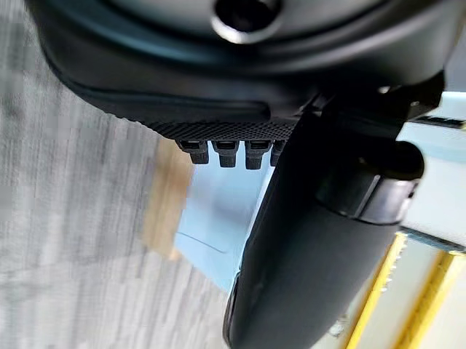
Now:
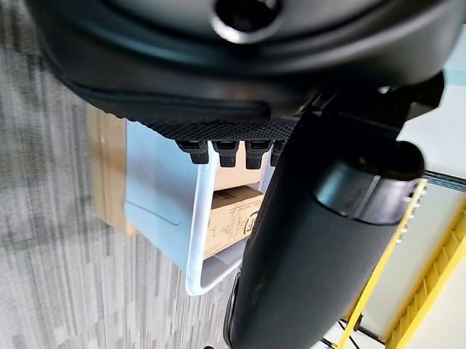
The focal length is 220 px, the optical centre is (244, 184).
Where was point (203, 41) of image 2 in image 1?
on the gripper
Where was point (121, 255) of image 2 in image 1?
[146, 279]
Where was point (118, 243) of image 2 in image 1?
[147, 267]
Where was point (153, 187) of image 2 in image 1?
[209, 223]
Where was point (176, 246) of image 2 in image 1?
[223, 270]
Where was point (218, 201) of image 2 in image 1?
hidden
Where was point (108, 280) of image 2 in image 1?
[131, 301]
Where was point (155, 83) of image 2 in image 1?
on the gripper
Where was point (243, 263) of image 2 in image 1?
on the gripper
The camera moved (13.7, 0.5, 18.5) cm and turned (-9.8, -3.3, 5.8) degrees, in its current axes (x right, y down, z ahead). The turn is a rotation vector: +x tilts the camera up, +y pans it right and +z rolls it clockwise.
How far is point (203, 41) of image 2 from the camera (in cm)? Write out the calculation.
In image 1: it moves with the camera, so can't triangulate
Depth by eye ~ 4.3 cm
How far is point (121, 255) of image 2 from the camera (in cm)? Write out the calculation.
In image 1: (146, 279)
Lens distortion: small
Corrected for the turn = (146, 279) rotated by (9.8, 3.3, -5.8) degrees = (173, 243)
Parallax in x = 173 - 121 = 52 px
Pixels from centre = 173 - 244 = -71 px
Depth = (focal length * move right - pixels from centre * move ahead) / parallax = (220 * 13.7 - (-71) * 18.5) / 52 = (3014 - (-1313.5)) / 52 = 4327.5 / 52 = 83.2 cm
